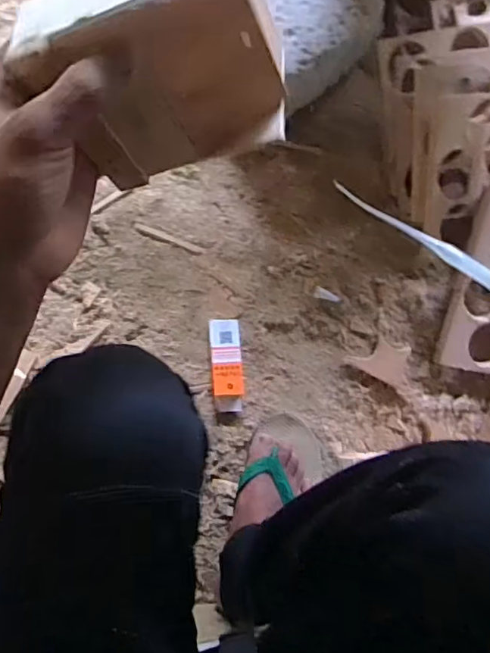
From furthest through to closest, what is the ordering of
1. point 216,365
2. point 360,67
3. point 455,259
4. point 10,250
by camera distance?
point 360,67 > point 216,365 > point 10,250 > point 455,259

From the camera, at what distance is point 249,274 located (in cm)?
80.3

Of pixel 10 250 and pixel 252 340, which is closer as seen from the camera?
pixel 10 250

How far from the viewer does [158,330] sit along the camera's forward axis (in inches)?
30.39

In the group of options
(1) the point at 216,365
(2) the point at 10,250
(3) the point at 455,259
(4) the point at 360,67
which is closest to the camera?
(3) the point at 455,259

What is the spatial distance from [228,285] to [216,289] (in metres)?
0.017

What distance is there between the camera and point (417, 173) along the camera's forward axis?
2.698 feet

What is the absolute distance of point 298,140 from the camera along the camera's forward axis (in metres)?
0.860

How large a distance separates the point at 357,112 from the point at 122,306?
43.1 centimetres

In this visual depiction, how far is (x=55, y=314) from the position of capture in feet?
2.447

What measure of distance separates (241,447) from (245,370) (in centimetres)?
10.2

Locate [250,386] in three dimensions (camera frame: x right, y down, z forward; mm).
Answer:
(7, 81, 771)

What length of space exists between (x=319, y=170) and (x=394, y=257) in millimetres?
165

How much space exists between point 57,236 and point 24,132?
5.3cm

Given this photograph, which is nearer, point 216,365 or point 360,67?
point 216,365

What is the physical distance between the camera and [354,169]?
85.0 centimetres

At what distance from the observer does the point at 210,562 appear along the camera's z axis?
733 millimetres

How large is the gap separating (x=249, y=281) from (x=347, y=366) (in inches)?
6.98

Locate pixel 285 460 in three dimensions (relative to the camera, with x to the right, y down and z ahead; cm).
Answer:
(5.3, 17.5, 74.1)

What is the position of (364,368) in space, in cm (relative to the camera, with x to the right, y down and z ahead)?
(16.4, 5.8, 79.4)

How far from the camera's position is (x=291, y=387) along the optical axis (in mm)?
789

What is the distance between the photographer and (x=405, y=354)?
2.686 feet

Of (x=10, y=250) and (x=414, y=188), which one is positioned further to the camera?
(x=414, y=188)
